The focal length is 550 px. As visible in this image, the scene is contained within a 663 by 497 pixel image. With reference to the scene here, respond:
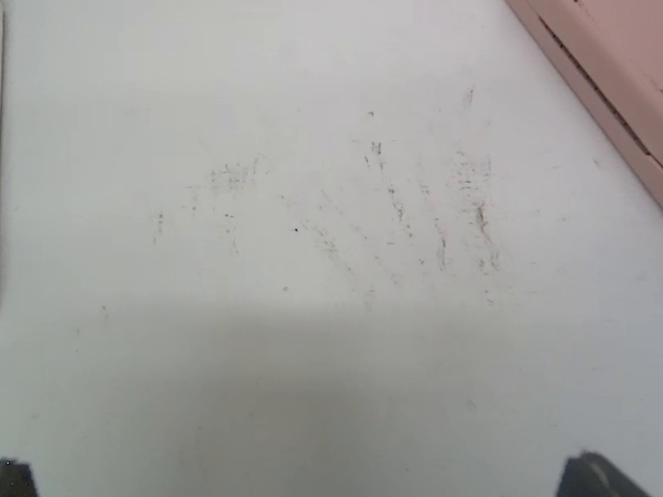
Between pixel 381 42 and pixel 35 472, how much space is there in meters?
0.212

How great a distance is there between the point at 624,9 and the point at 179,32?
0.205 meters

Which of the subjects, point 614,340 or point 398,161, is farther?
point 398,161

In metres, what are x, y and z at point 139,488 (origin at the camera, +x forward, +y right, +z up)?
(0.175, -0.059, -0.067)

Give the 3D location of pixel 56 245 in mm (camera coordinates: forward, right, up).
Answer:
(219, -112, 2)

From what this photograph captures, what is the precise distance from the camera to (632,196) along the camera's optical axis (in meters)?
0.206

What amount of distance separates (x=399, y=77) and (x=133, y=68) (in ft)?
0.437

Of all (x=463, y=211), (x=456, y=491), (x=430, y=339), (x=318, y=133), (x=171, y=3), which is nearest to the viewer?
(x=456, y=491)

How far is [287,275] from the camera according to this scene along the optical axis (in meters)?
0.203

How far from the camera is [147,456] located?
0.179 meters

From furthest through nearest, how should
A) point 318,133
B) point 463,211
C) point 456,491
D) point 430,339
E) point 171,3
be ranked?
1. point 171,3
2. point 318,133
3. point 463,211
4. point 430,339
5. point 456,491

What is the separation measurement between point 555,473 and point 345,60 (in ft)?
0.571

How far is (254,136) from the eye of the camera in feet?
0.776

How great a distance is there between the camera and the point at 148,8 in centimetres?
28.8

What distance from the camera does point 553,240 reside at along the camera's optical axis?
0.200m

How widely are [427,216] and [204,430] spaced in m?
0.104

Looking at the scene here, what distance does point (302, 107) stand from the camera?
0.241 metres

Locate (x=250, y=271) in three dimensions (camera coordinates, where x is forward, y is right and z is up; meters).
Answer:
(0.206, -0.031, -0.007)

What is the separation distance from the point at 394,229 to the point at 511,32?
0.373 feet

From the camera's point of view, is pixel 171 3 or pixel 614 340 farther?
pixel 171 3

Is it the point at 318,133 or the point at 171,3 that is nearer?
the point at 318,133

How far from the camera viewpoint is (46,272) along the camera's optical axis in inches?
8.42

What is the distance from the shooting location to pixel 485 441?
0.568 feet
